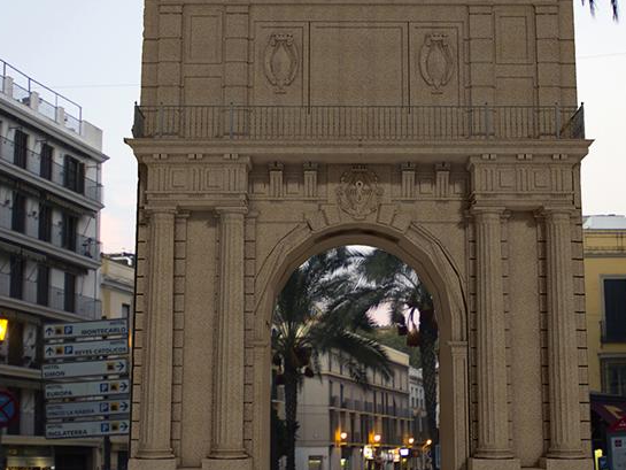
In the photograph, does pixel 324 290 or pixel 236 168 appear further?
pixel 324 290

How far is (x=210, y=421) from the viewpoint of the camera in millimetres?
22481

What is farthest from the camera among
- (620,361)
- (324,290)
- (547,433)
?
(620,361)

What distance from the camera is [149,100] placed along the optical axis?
77.9 feet

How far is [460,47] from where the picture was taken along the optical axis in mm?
23777

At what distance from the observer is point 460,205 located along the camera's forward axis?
23.3 m

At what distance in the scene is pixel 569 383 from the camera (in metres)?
22.0

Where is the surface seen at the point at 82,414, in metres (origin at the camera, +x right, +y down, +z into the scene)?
(-3.83, 2.97, 22.42)

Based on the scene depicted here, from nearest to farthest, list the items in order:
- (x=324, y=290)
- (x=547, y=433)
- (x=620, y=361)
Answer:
1. (x=547, y=433)
2. (x=324, y=290)
3. (x=620, y=361)

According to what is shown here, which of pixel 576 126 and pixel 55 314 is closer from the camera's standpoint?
pixel 576 126

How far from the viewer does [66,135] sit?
194 ft

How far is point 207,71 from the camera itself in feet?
77.9

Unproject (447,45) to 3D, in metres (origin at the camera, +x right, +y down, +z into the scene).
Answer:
(2.43, -3.42, 23.77)

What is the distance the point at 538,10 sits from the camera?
77.9ft

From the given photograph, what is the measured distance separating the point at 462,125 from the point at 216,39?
468cm

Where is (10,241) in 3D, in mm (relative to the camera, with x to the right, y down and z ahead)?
(-12197, 260, 54398)

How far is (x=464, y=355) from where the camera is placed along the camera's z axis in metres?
23.2

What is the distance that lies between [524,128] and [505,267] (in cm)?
254

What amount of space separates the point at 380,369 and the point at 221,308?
31403mm

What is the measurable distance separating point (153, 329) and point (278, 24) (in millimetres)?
5905

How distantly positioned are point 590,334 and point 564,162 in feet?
130

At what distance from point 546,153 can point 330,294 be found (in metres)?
27.4
